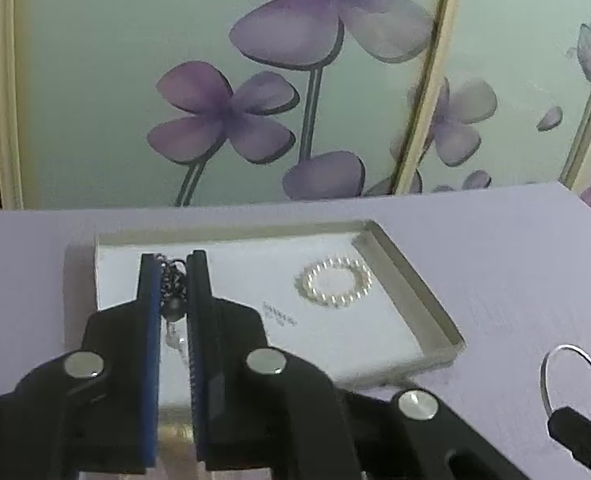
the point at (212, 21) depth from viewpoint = 73 centimetres
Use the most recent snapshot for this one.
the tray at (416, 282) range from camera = 48 centimetres
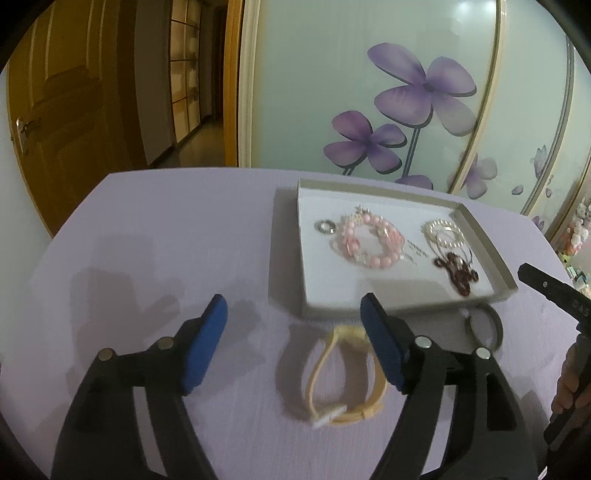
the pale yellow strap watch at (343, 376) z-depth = 15 centimetres
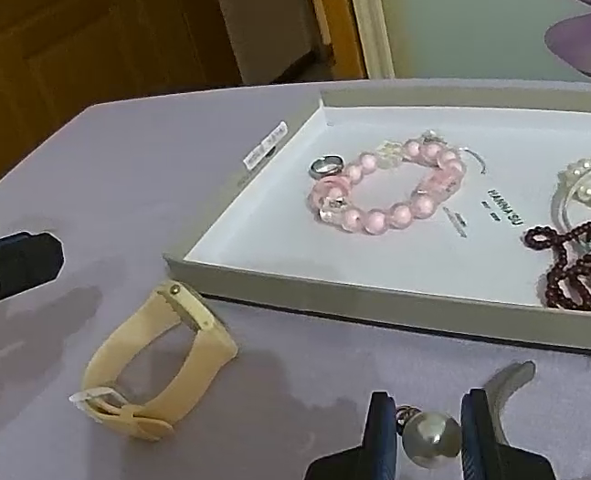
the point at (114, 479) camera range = 22 centimetres
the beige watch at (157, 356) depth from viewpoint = 27 centimetres
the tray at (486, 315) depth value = 20 centimetres
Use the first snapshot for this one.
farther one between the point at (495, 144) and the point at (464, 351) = The point at (495, 144)
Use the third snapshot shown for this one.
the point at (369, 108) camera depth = 39 centimetres
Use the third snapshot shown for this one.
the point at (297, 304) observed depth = 26 centimetres
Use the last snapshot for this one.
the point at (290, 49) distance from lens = 255 centimetres
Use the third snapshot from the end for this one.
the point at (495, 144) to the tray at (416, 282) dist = 93 centimetres
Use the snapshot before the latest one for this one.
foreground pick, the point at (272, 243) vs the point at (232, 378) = The point at (232, 378)
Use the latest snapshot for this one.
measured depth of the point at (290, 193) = 35 centimetres
